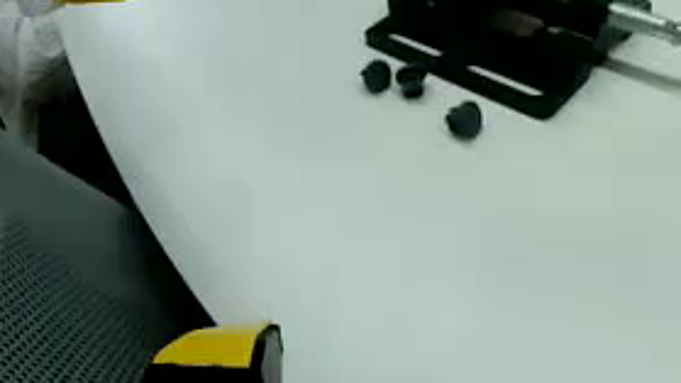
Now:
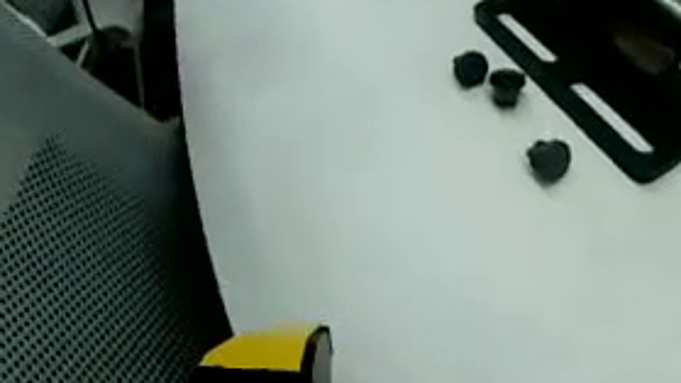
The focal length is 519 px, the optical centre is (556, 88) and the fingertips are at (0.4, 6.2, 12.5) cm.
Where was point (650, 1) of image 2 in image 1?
out of view
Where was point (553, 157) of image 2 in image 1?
[466, 116]
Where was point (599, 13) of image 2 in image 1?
[471, 6]
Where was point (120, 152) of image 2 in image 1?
[82, 218]
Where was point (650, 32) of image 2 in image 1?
[517, 9]
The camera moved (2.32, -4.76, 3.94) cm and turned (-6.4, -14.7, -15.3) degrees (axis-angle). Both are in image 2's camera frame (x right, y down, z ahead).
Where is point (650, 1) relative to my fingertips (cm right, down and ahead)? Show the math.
In image 1: out of view, so can't triangulate
Depth: about 26.4 cm
Right of the camera = (x - centre x) * depth / focal length = (650 - 556) * 26.4 / 519 = 4.8 cm
Down from the camera = (y - centre y) * depth / focal length = (1 - 88) * 26.4 / 519 = -4.4 cm
From the fingertips = (right, down, depth) - fingertips = (4.8, -4.4, 26.4) - (0.4, 6.2, 12.5) = (4.4, -10.6, 13.9) cm
Would closing now pinch that exact spot? no
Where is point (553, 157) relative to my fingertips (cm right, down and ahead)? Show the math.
In image 1: (466, 116)
Lens distortion: small
Corrected for the turn = (466, 116) rotated by (6.4, 14.7, 15.3) degrees = (602, 52)
Shift in y = 52 - 157 = -105 px
Pixels from centre = 52 - 88 = -36 px
Depth = (focal length * move down - pixels from centre * move ahead) / shift = (519 * (-4.76) - (-36) * 3.94) / (-105) = (-2470.44 - (-141.84)) / (-105) = -2328.6 / (-105) = 22.2 cm
Right of the camera = (x - centre x) * depth / focal length = (553 - 556) * 22.2 / 519 = -0.1 cm
Down from the camera = (y - centre y) * depth / focal length = (157 - 88) * 22.2 / 519 = 3.0 cm
From the fingertips = (right, down, depth) - fingertips = (-0.1, 3.0, 22.2) - (0.4, 6.2, 12.5) = (-0.5, -3.2, 9.7) cm
Would closing now pinch that exact spot? no
